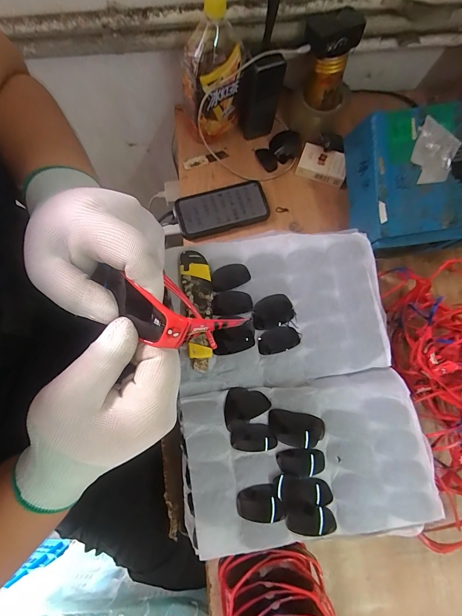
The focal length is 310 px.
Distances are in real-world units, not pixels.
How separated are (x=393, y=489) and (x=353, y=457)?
56mm

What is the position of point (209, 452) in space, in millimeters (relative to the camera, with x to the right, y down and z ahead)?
(-28, 180, 355)

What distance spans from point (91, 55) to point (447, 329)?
27.97 inches

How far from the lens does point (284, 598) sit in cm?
35.2

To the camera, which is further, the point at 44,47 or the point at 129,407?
the point at 44,47

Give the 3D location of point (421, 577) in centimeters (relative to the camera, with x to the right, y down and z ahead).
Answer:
(27.6, 39.8, 42.8)

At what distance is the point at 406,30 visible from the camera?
2.054 feet

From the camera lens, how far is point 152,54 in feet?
1.882

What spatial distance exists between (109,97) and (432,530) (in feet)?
2.967

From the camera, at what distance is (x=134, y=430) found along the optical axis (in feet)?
0.569

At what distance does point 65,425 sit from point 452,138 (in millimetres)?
627

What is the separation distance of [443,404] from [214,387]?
1.252 feet

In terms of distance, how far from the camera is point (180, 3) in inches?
20.87

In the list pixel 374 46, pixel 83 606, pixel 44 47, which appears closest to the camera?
pixel 83 606

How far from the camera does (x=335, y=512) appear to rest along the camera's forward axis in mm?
342

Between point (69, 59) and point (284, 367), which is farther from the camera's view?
point (69, 59)

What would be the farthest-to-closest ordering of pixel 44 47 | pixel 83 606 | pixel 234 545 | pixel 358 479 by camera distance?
pixel 44 47
pixel 83 606
pixel 358 479
pixel 234 545

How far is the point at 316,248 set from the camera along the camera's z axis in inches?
17.98

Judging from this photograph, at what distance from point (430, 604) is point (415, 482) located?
236mm

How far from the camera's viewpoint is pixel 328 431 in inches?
14.57

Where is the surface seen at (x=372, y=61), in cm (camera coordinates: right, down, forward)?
(25.8, -44.9, 68.2)

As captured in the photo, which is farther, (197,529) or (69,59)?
(69,59)

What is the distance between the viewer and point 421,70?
2.366 feet
